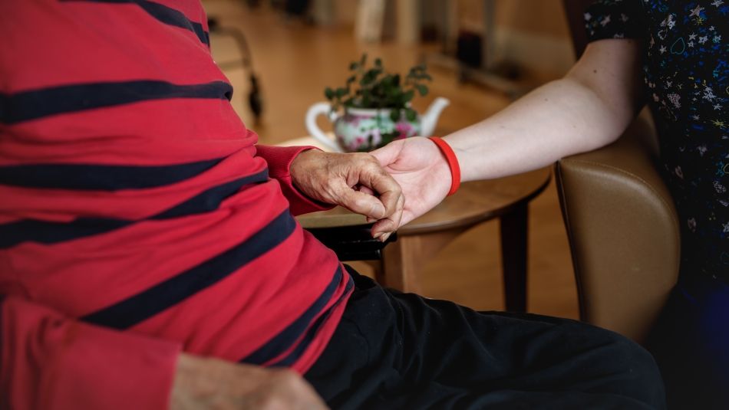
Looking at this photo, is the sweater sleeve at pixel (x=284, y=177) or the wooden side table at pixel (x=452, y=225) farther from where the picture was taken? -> wooden side table
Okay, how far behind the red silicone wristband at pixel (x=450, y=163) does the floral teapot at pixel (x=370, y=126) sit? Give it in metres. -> 0.29
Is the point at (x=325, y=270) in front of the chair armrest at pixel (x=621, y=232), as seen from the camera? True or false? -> True.
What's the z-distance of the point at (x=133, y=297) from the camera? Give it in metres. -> 1.15
